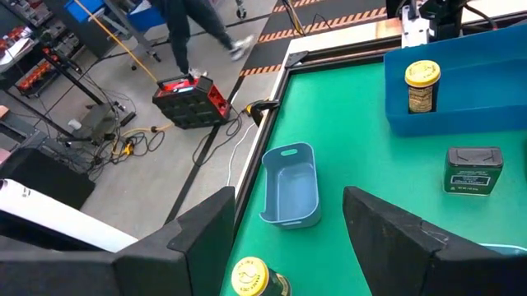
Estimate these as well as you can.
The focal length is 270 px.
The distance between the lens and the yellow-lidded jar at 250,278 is 34 cm.
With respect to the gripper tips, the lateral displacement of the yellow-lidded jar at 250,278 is 3 cm to the left.
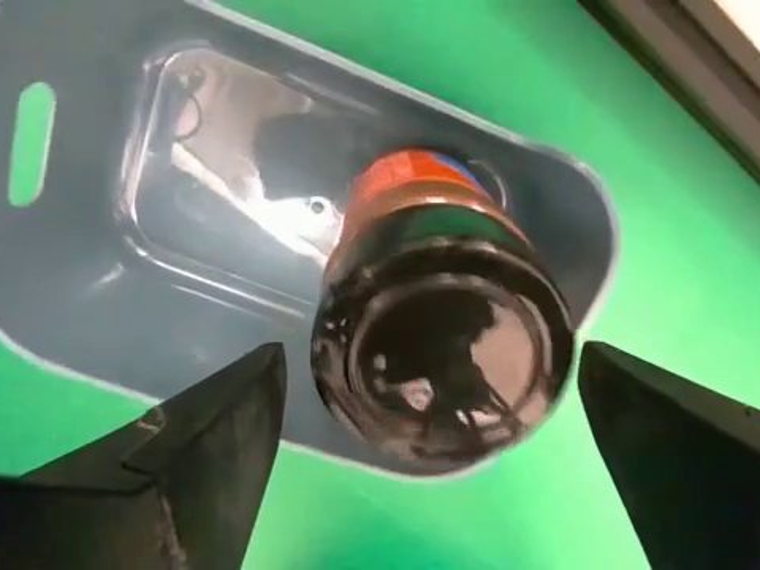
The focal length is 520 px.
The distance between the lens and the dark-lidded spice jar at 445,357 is 8 cm.
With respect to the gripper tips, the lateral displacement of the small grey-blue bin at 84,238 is 11 cm to the left.
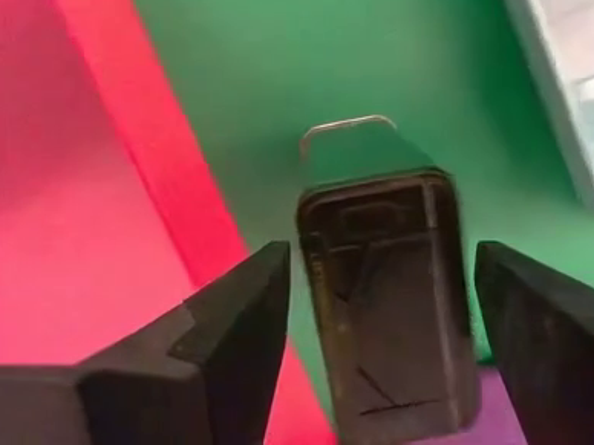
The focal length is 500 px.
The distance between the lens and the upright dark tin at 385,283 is 11 cm.
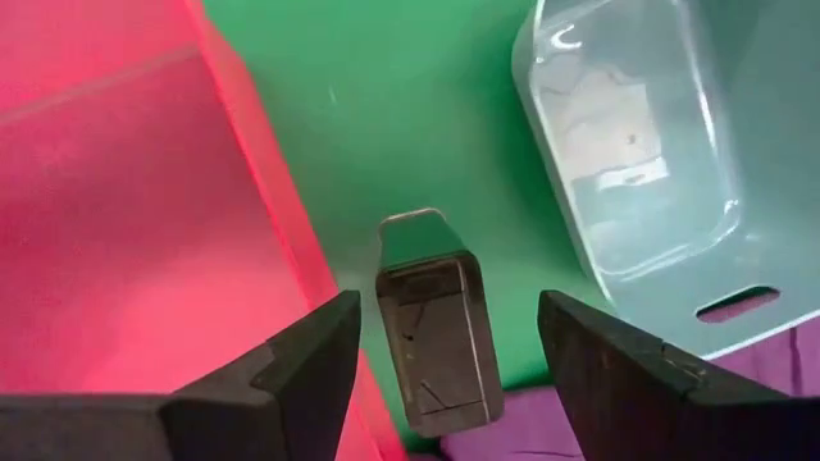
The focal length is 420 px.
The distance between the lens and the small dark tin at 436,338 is 12 cm.
